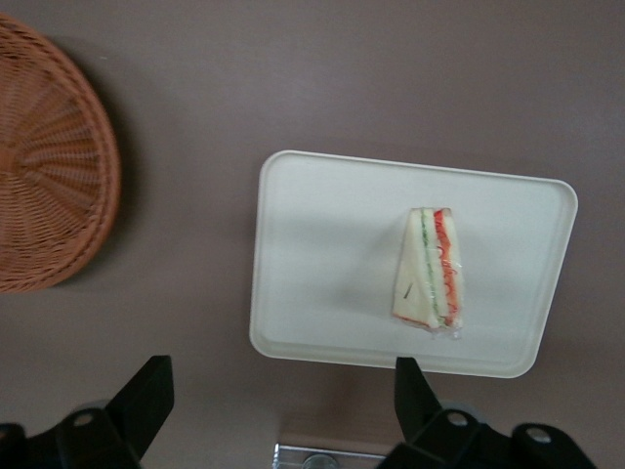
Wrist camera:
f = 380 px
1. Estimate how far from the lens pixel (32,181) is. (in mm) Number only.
434
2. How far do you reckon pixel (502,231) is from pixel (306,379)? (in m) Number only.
0.318
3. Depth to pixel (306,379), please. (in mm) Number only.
514
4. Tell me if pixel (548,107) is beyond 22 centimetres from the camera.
yes
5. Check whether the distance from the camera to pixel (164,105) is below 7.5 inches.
no
